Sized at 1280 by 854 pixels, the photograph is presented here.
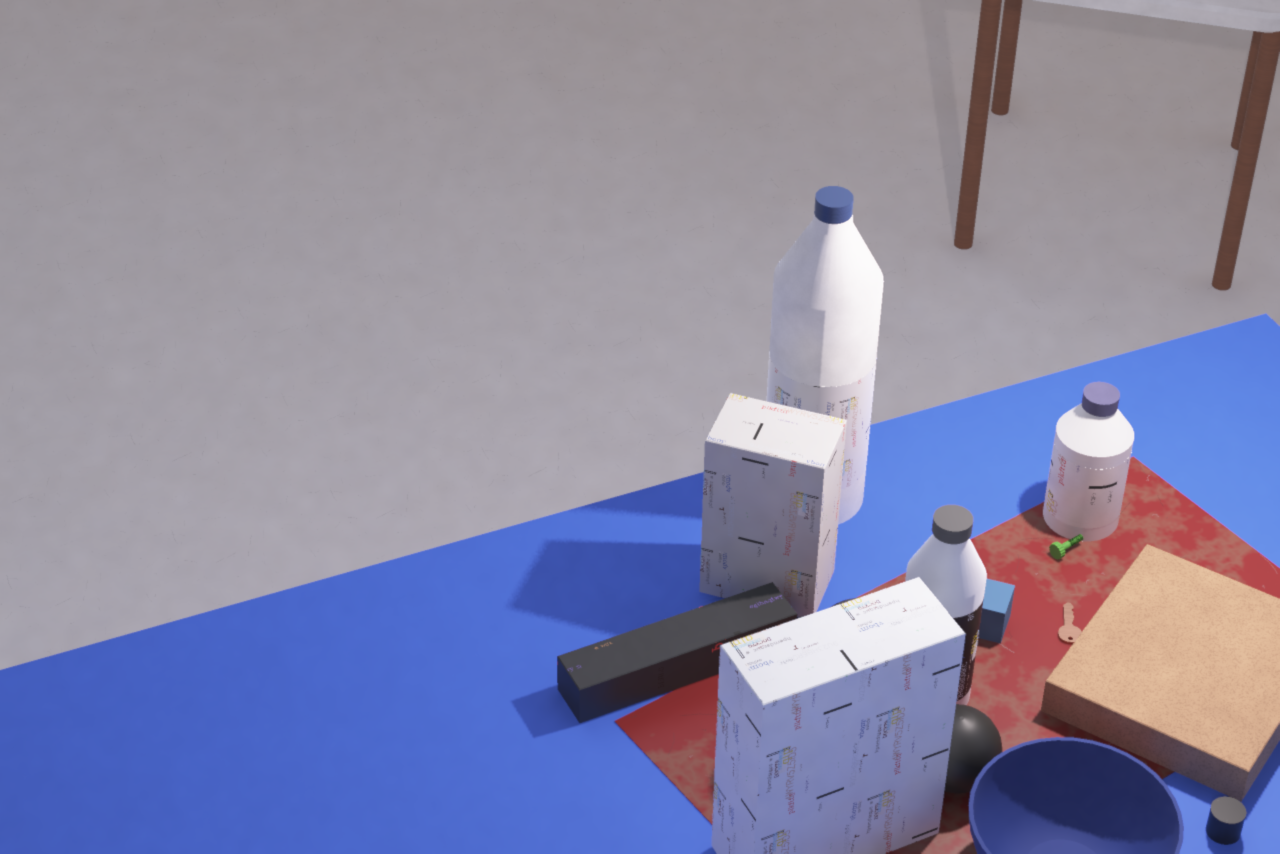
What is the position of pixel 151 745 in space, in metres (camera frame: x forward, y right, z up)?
(1.870, -0.376, -0.245)

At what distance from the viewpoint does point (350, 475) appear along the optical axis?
10.512ft

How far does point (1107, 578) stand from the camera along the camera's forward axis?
6.635 feet

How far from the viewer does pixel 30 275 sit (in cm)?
353.5

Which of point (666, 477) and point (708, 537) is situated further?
point (666, 477)

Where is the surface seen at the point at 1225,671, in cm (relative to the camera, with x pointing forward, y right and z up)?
(189.2, 45.6, -19.0)

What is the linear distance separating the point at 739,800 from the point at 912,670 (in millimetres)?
157

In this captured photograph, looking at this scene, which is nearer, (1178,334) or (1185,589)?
(1185,589)

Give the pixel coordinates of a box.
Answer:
(837, 728)

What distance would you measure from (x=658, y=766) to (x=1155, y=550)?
0.461 m

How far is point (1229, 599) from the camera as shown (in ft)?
6.411

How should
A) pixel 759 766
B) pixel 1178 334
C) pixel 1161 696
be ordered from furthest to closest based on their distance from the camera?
pixel 1178 334, pixel 1161 696, pixel 759 766

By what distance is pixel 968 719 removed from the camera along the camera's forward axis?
5.931 feet

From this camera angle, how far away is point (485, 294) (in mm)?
3511

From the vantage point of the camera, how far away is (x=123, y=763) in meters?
1.856

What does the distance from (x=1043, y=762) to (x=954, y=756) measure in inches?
2.66

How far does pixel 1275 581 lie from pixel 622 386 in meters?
1.453

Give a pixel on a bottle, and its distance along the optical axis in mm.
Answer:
(829,331), 1932 mm

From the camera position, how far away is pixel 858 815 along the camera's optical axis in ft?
5.734
